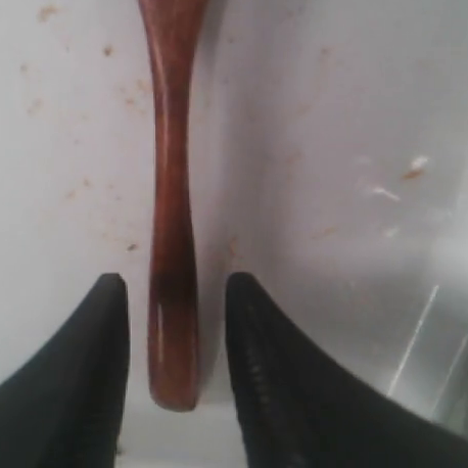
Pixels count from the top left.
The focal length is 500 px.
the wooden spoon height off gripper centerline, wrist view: 7.4 cm up
